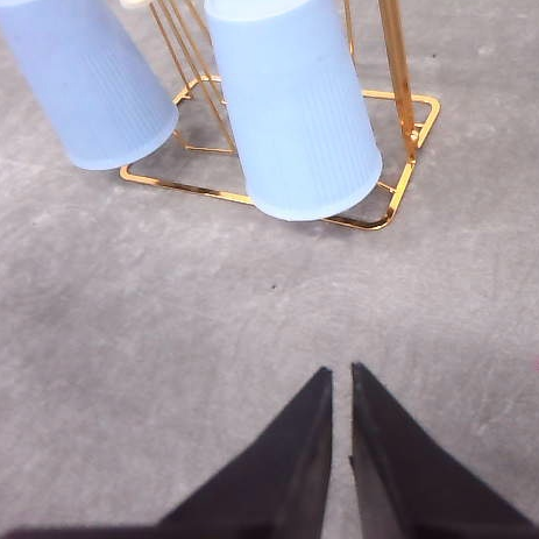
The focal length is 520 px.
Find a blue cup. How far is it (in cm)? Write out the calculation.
Position in the image: (106, 105)
Edge pixels: (33, 89), (129, 36)
Size in the image = √((129 - 33)² + (89 - 36)²) = 110 px
Real size ≈ 6.6 cm
Depth = focal length · real size / size in the image = 520 · 6.6 / 110 = 31.2 cm
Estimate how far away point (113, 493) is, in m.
0.267
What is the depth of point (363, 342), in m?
0.287
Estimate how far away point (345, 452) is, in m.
0.254
